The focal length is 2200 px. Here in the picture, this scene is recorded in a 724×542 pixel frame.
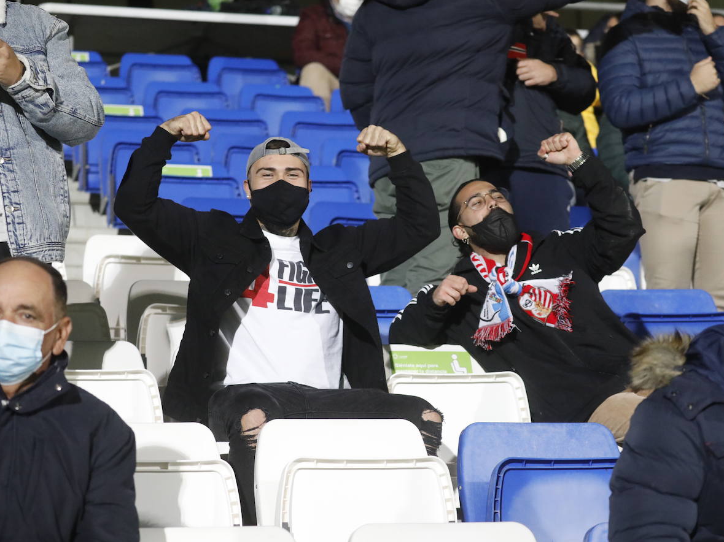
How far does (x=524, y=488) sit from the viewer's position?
225 inches

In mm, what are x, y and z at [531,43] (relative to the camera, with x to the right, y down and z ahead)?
(772, -1039, 10021)

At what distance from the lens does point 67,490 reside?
4.41 meters

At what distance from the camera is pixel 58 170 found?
6486 mm

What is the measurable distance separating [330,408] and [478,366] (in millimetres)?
1295

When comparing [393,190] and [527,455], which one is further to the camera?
[393,190]

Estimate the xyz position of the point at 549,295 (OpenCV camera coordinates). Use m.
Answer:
(0.70, 0.09, 8.18)

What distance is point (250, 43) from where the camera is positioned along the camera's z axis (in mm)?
21846

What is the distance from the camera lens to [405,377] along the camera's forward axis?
728 cm

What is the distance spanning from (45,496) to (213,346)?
288cm

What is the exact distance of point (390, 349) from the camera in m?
8.09

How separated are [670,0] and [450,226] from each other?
215cm

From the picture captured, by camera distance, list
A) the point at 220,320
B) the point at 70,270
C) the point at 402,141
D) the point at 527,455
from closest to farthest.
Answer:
the point at 527,455 < the point at 220,320 < the point at 402,141 < the point at 70,270

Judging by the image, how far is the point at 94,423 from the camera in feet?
15.0

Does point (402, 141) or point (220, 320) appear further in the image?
point (402, 141)

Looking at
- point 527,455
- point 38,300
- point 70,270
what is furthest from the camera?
point 70,270

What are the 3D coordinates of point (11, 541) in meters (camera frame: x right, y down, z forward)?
(-0.68, 0.53, 4.29)

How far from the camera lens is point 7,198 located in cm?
607

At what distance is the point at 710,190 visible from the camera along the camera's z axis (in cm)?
1008

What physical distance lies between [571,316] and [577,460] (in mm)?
2438

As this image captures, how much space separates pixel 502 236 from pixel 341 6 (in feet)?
28.4

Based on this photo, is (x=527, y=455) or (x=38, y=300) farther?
(x=527, y=455)

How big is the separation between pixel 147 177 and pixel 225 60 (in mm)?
11094
